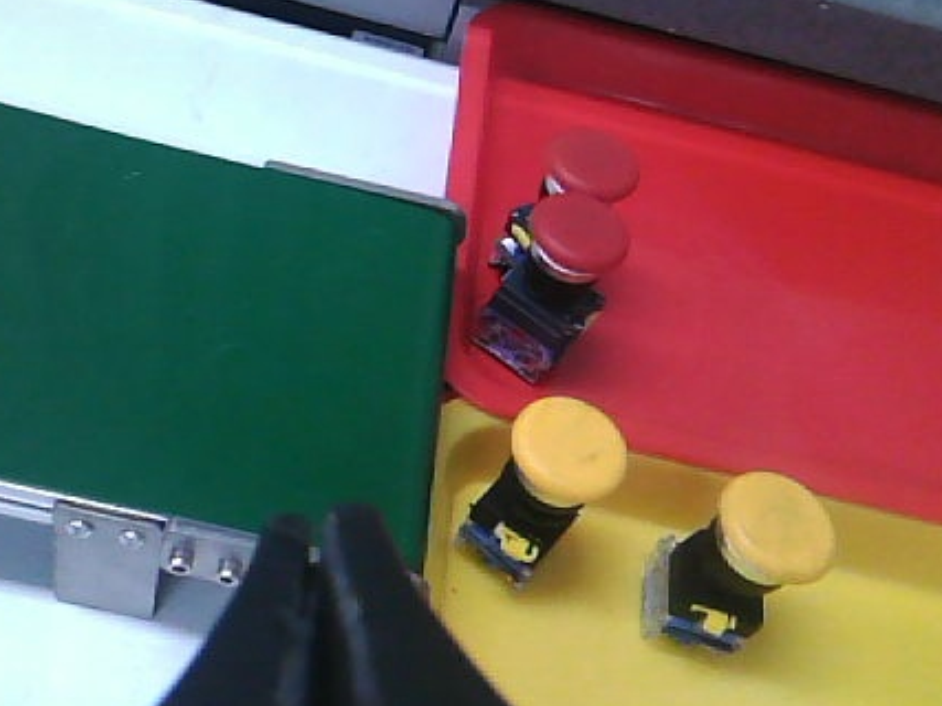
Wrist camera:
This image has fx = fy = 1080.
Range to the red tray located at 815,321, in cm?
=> Roughly 50.3 cm
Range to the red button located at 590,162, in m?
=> Roughly 0.428 m
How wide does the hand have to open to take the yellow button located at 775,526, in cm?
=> Roughly 3.5 cm
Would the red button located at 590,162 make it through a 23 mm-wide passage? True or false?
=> False
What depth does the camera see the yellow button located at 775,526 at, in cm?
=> Roughly 34.3 cm
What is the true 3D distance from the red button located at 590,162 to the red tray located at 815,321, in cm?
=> Roughly 15.7 cm
